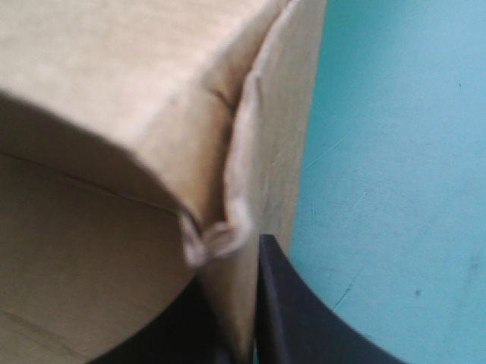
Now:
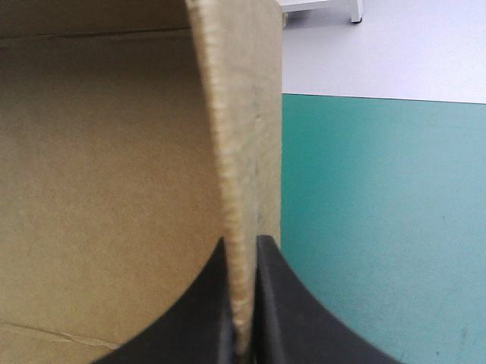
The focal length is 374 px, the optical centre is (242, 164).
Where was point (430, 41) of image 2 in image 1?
out of view
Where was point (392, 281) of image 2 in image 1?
[366, 164]
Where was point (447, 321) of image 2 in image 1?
[458, 239]
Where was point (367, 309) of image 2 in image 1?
[309, 203]
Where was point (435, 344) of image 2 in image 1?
[427, 277]
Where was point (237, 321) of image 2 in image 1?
moved
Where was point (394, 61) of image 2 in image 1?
out of view
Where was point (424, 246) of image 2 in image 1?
[435, 116]
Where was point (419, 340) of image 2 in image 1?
[397, 266]
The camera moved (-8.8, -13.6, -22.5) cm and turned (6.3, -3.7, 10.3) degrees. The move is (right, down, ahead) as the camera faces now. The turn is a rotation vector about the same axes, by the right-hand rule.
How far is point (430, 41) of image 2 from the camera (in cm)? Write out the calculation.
Match in image 1: out of view, so can't triangulate
Depth ≈ 73.8 cm
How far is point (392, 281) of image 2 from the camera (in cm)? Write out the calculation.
Match in image 1: (366, 164)
Lens distortion: small
With the camera's turn undone = (366, 164) rotated by (-6.3, 3.7, -10.3) degrees = (395, 181)
Parallax in y = 181 - 281 = -100 px
Pixels from centre = 181 - 164 = 17 px
Depth = (focal length * move down - pixels from centre * move ahead) / parallax = (374 * (-13.6) - 17 * (-22.5)) / (-100) = (-5086.4 - (-382.5)) / (-100) = -4703.9 / (-100) = 47.0 cm
